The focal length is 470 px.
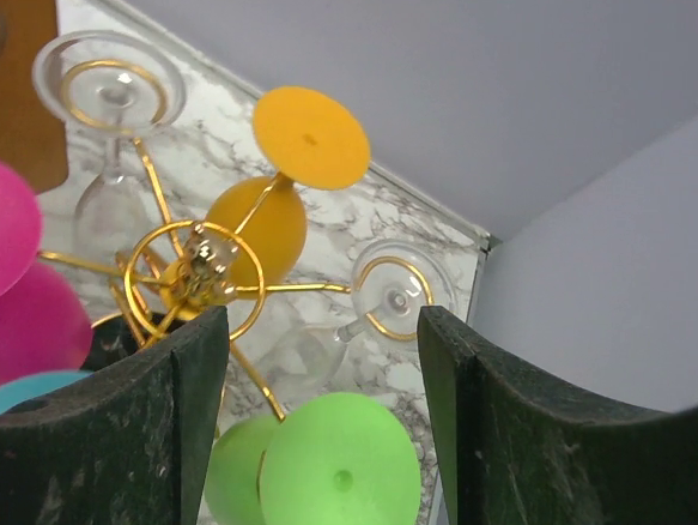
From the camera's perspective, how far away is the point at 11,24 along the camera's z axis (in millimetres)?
316

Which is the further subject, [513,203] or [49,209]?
[513,203]

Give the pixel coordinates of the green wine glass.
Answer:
(338, 475)

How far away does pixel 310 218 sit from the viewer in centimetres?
64.0

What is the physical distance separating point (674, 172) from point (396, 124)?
1.150ft

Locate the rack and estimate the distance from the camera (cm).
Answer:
(194, 266), 19.8 cm

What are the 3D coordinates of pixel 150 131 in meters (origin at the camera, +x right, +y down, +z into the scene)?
(-0.100, -0.066, 0.234)

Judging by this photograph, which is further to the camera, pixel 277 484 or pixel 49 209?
pixel 49 209

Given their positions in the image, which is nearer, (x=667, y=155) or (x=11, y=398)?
(x=11, y=398)

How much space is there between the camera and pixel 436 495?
0.558 m

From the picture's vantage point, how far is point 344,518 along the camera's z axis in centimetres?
19.7

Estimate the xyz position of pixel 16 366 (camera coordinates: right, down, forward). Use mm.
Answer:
(-181, 56, 253)

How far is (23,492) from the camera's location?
0.183 ft

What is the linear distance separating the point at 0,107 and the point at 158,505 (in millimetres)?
404

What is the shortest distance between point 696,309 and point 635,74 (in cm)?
27.6

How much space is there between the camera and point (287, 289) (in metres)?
0.242

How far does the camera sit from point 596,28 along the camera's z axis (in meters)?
0.505

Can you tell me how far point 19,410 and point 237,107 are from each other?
65.1 centimetres

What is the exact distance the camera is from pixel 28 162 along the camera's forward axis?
1.445ft
